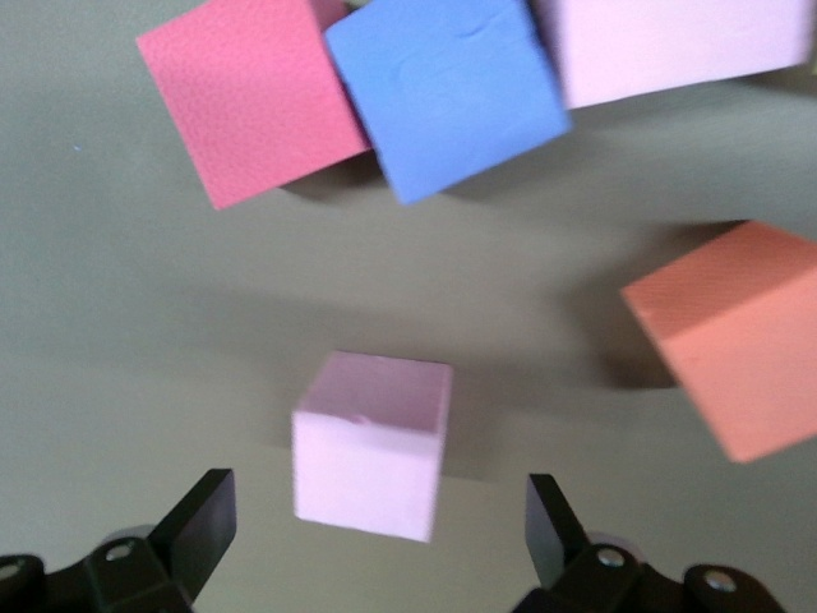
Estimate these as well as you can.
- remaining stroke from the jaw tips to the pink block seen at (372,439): 43 millimetres.
